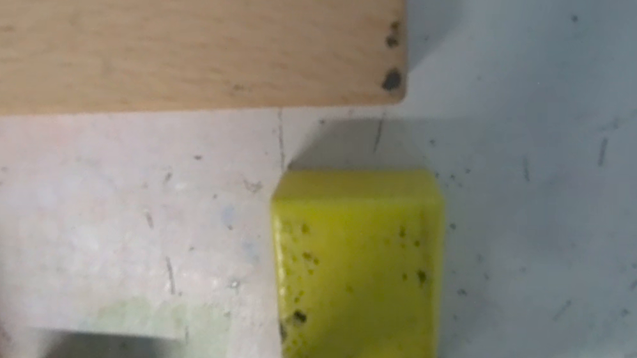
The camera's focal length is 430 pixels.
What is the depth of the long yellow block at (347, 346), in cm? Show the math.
True size: about 2.8 cm
Edge pixels: (282, 346), (436, 346)
Apparent size = 436 - 282 = 154 px
Depth = focal length * true size / apparent size = 430 * 2.8 / 154 = 7.8 cm
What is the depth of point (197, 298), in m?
0.095
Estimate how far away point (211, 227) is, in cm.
9.0
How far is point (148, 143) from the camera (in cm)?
8.5
